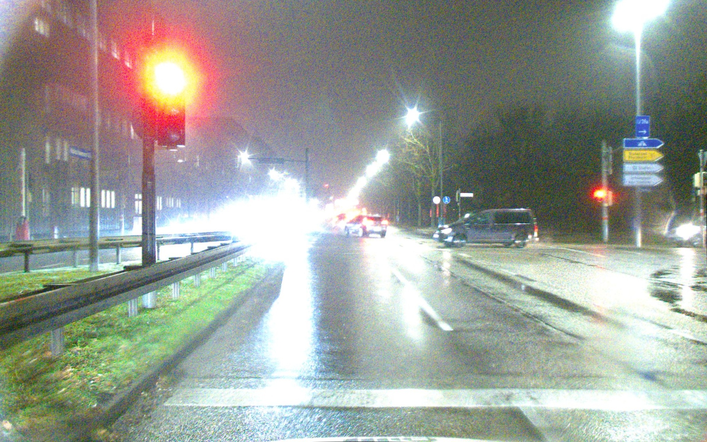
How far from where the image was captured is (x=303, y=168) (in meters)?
41.9

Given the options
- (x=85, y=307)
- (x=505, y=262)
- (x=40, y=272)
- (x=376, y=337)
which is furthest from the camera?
(x=505, y=262)

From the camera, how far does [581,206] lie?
170 feet

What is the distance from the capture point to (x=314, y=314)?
9544mm

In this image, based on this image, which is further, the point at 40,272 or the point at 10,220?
the point at 10,220

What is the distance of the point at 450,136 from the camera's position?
195ft

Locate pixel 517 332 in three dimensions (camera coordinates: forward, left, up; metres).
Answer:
(8.21, -2.18, -1.51)

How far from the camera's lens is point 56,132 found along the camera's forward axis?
1948 inches

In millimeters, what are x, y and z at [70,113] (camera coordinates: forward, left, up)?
(52372, 25450, 8671)

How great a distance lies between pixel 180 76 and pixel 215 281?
4.32 meters

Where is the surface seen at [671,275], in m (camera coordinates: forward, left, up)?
(15.61, -8.20, -1.45)

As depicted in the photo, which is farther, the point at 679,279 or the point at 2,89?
the point at 2,89

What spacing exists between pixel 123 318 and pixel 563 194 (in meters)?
54.0

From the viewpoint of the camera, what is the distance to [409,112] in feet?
174

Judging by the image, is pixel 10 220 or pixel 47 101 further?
pixel 47 101

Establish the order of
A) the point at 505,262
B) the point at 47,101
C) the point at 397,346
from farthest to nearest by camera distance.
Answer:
the point at 47,101, the point at 505,262, the point at 397,346

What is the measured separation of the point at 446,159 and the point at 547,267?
136 feet

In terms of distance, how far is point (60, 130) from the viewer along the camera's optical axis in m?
51.0

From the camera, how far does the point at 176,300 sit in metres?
9.38

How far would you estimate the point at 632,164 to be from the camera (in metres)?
26.0

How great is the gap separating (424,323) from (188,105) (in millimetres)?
4606

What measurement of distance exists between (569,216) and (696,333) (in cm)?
4509

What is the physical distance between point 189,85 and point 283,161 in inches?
1460
